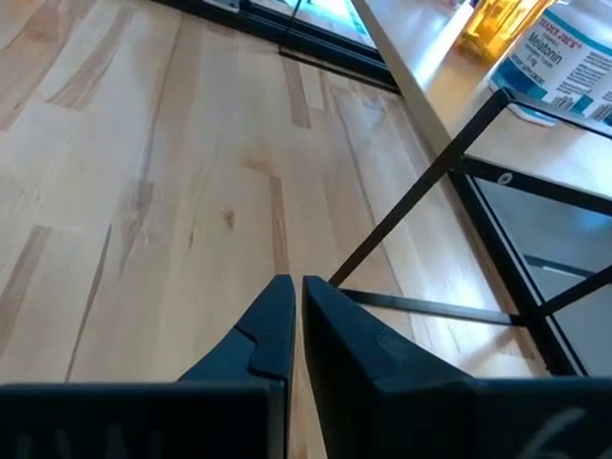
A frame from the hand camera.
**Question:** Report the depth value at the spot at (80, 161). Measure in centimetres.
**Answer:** 29.5 centimetres.

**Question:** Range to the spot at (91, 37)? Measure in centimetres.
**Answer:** The spot at (91, 37) sits about 40.8 centimetres away.

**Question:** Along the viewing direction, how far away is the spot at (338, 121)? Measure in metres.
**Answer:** Roughly 0.503 metres.

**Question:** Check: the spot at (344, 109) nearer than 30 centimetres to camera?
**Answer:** No

